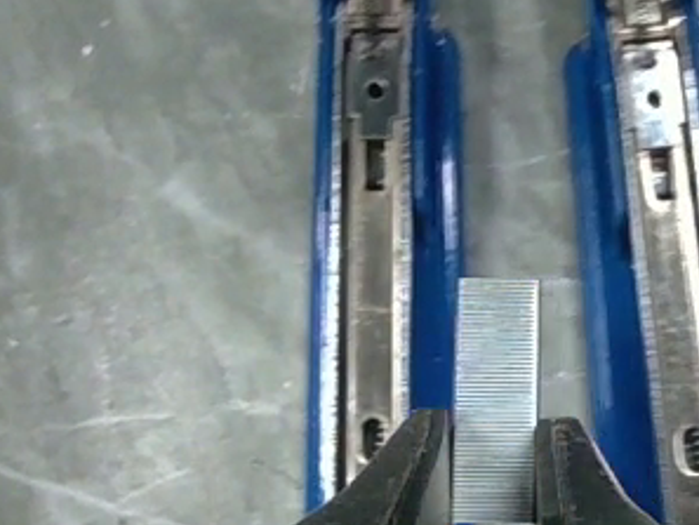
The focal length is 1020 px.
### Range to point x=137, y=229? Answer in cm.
It's about 24.6cm away.

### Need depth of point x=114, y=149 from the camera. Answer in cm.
Around 25.0cm.

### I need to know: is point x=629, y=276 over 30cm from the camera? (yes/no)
no

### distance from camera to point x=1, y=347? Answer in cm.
It's about 24.8cm away.

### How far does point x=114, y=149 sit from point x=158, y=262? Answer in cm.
Looks like 2.9cm.

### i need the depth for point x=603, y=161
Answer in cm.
Its depth is about 21.3cm.

